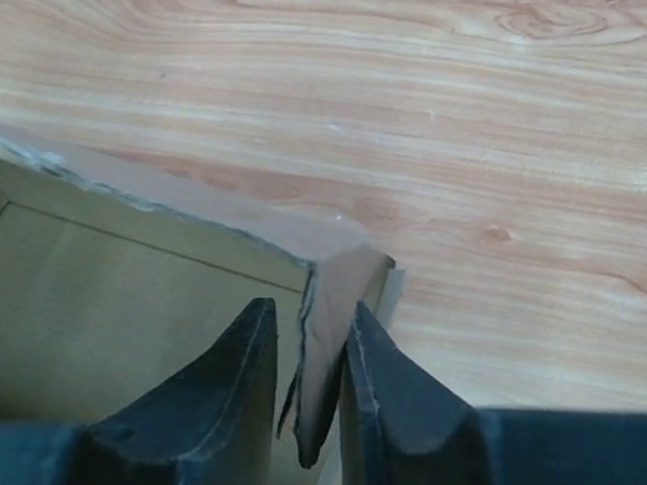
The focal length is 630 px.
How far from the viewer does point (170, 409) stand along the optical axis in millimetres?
83

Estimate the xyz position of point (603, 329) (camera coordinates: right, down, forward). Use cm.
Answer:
(10.4, 3.2, 23.8)

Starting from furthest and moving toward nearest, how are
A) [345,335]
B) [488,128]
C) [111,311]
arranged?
1. [488,128]
2. [111,311]
3. [345,335]

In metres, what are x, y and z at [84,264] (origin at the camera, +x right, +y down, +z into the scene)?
(-0.094, 0.009, 0.247)

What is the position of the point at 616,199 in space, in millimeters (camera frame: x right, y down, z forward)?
(115, -17, 251)

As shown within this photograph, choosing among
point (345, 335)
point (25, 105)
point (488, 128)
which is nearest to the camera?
point (345, 335)

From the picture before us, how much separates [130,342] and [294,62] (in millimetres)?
140

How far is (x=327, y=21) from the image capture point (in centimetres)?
28.6

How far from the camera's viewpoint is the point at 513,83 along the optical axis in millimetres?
269

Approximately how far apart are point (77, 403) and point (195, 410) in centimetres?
17.5

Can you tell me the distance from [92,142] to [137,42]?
53mm

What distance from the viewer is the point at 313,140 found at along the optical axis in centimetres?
27.1

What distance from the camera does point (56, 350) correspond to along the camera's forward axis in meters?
0.238

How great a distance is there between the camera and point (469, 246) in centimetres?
25.2

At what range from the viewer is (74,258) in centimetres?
24.7

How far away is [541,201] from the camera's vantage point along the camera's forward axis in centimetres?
25.4

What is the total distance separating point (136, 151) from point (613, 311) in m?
0.207

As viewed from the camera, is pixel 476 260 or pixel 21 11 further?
pixel 21 11

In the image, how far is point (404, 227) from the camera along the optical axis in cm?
25.6

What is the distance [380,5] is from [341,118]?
5.9 cm

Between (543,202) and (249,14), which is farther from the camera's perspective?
(249,14)

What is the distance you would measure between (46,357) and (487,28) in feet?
0.746

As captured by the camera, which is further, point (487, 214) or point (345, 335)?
point (487, 214)
